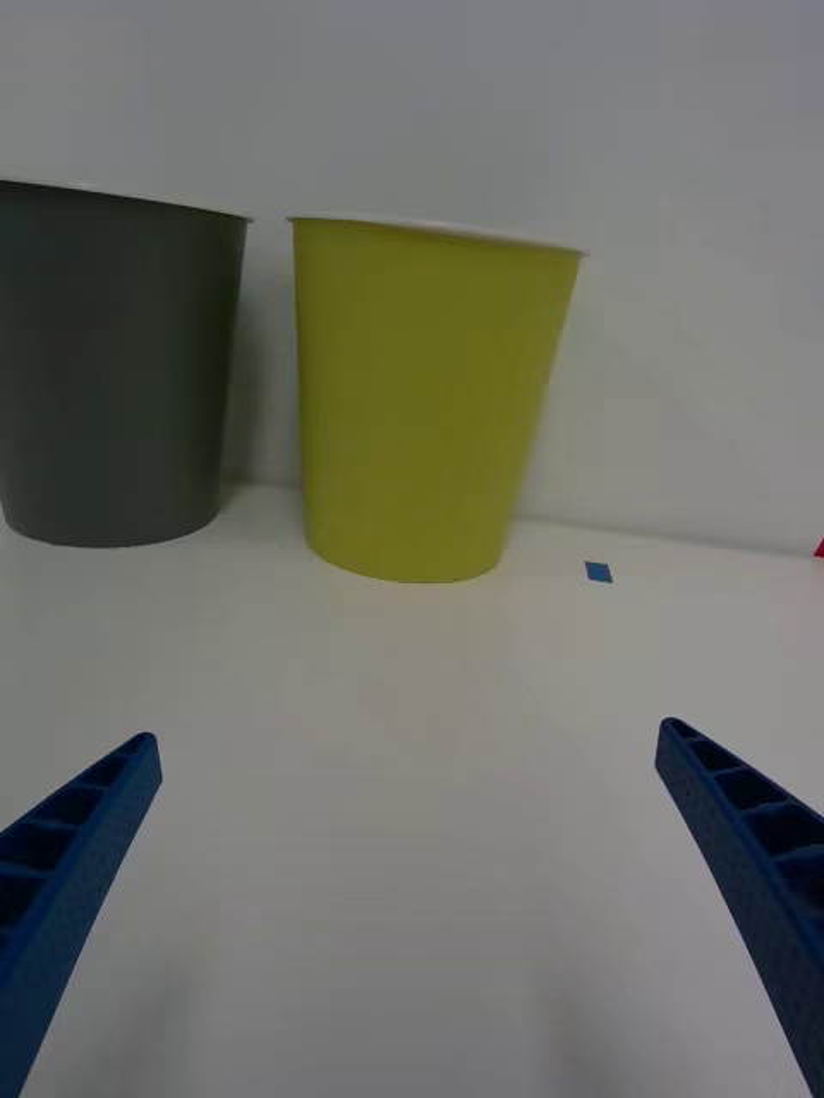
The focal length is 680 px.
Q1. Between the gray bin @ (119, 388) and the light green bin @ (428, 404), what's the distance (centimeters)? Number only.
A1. 19.8

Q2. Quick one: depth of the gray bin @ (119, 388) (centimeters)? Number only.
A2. 42.9

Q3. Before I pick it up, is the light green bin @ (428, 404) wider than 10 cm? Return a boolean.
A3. True

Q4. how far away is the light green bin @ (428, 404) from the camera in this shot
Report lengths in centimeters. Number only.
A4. 42.1

